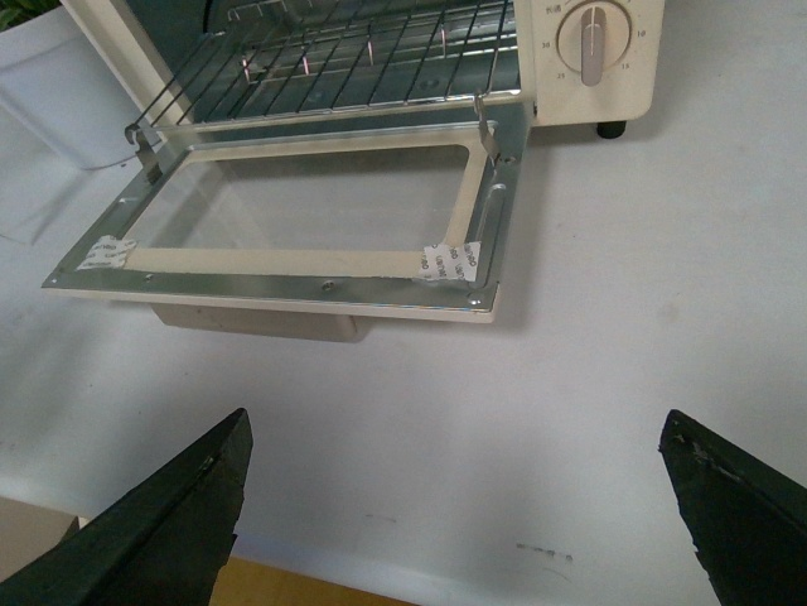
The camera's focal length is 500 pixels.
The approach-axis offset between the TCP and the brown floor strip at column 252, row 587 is 4.6 cm.
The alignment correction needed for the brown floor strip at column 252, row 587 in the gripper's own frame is 7.2 cm to the left and 13.6 cm down.
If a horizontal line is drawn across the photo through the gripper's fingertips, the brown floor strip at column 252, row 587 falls below it.
